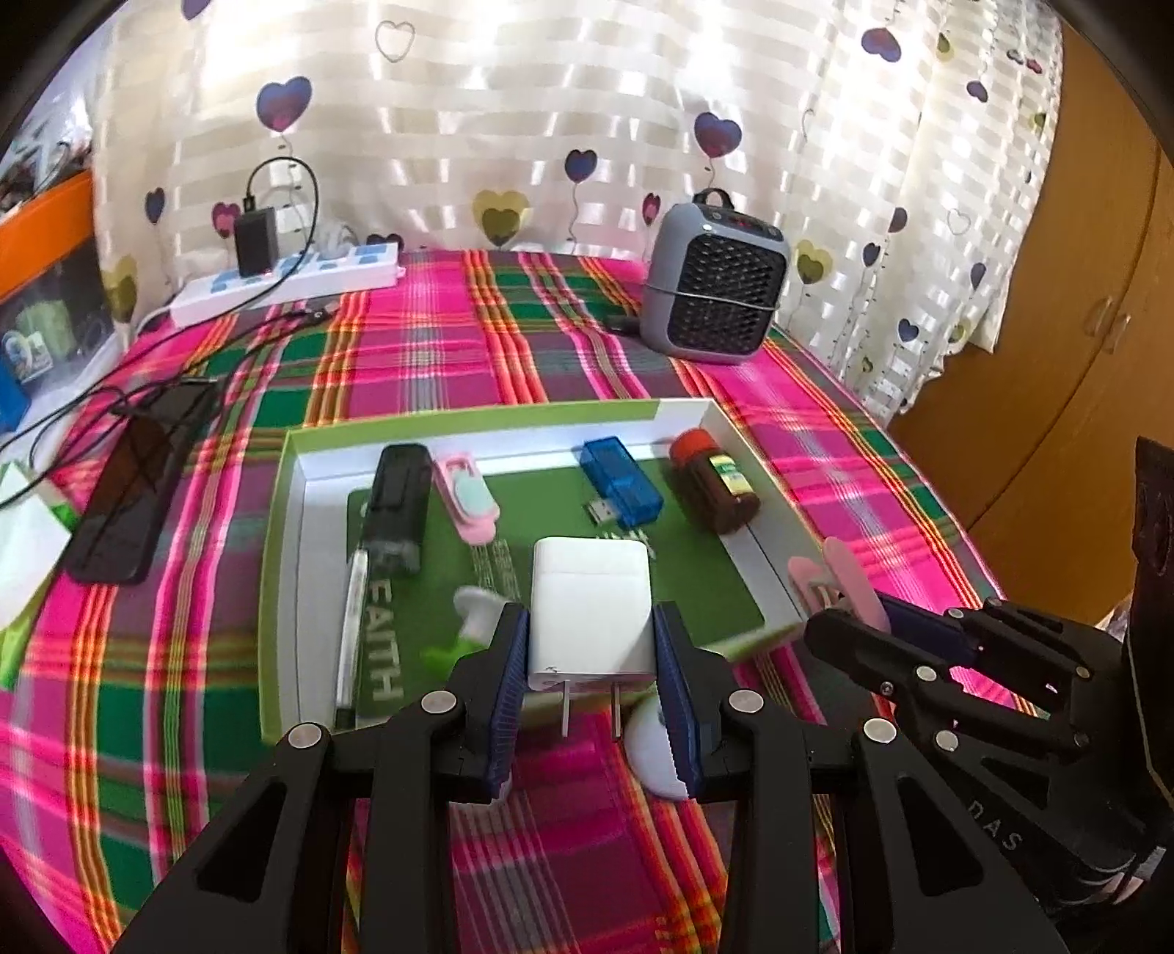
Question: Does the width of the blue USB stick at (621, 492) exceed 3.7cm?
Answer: No.

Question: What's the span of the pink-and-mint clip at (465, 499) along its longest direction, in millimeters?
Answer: 46mm.

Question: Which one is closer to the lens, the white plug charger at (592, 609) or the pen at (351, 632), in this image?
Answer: The white plug charger.

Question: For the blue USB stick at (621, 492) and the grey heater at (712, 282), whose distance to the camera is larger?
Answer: The grey heater.

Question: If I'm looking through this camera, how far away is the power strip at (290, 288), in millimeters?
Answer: 327mm.

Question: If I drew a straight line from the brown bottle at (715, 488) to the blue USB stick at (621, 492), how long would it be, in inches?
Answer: 1.9in.

